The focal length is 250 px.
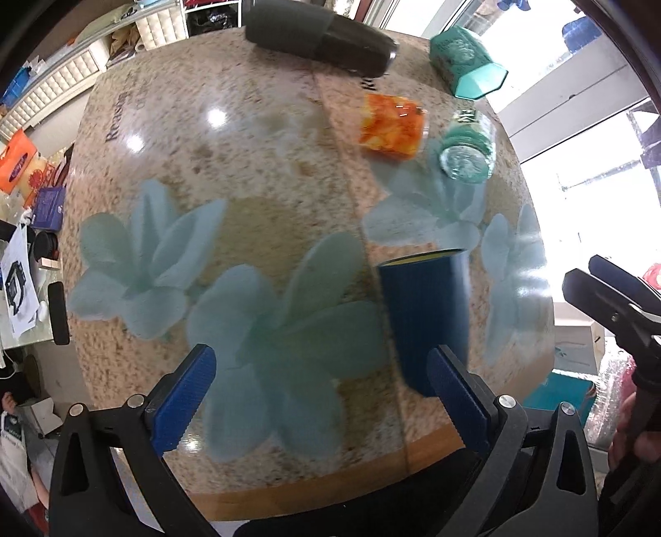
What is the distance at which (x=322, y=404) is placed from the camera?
0.695ft

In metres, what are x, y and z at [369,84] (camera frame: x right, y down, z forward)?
(0.056, -0.241, 0.252)

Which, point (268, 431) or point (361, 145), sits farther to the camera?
point (361, 145)

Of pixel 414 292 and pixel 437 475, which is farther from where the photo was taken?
pixel 437 475

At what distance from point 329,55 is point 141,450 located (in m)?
0.349

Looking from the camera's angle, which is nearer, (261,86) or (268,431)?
(268,431)

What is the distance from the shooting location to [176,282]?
0.195 meters

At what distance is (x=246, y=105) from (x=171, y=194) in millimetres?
123

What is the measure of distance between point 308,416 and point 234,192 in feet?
0.709

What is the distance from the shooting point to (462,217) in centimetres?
26.0

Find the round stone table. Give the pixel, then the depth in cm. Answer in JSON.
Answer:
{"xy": [256, 174], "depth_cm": 21.6}

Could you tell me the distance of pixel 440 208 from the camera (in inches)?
9.98

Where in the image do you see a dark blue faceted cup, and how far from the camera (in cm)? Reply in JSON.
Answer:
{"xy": [424, 318], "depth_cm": 18.0}

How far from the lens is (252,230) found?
8.35 inches

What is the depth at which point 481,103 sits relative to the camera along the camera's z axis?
0.300 metres

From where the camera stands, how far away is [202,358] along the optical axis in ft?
0.316

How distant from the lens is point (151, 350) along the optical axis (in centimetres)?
18.4

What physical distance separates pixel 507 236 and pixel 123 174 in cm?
46.9

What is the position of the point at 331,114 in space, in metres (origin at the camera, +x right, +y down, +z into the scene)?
(0.007, -0.174, 0.237)
